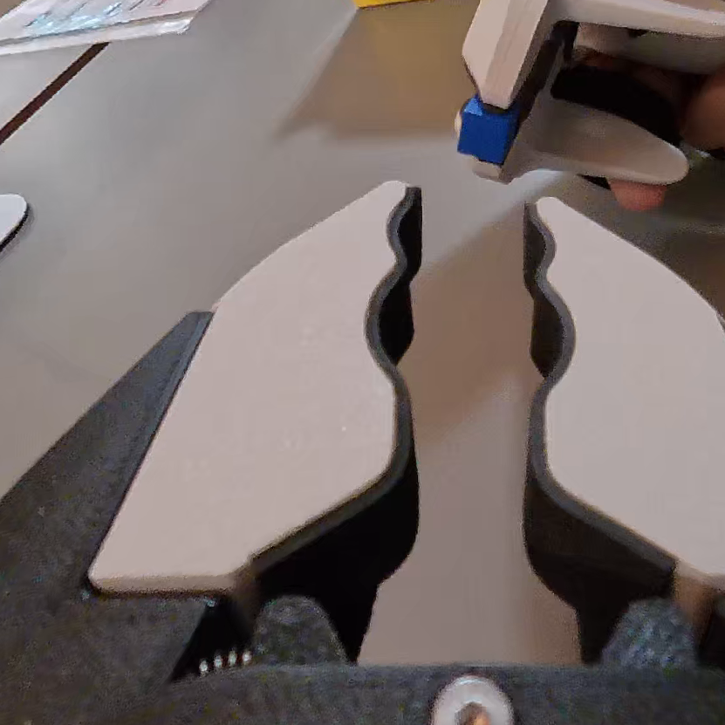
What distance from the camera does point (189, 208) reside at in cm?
36.4

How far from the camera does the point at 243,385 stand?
89 mm

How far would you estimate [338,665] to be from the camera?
0.06 meters

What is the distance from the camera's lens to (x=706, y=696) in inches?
2.06

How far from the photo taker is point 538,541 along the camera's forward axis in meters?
0.08
